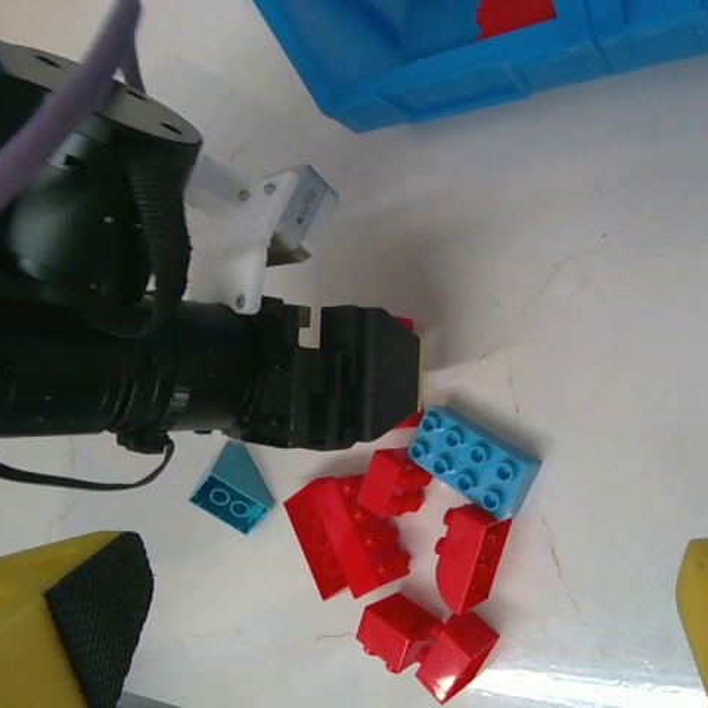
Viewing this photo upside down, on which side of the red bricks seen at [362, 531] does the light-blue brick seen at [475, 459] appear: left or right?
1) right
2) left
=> 2
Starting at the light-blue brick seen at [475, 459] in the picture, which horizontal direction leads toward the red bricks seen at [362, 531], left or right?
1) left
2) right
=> 1
